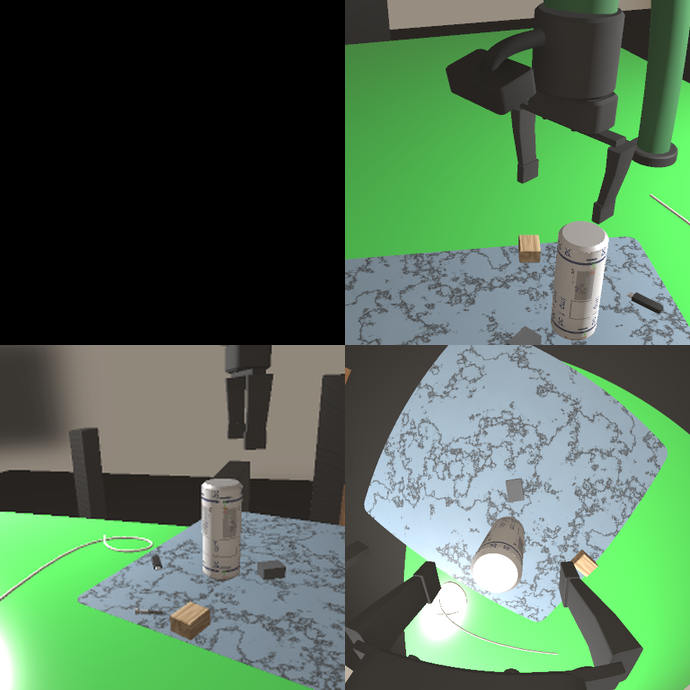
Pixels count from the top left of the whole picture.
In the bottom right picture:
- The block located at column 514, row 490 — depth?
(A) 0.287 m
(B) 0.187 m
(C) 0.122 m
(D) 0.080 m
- A
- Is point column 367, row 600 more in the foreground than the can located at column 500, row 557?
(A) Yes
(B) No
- B
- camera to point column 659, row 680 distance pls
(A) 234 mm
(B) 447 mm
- B
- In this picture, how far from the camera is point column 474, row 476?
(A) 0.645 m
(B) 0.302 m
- B
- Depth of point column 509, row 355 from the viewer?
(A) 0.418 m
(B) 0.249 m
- B
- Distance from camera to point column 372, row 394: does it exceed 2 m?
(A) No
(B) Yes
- A
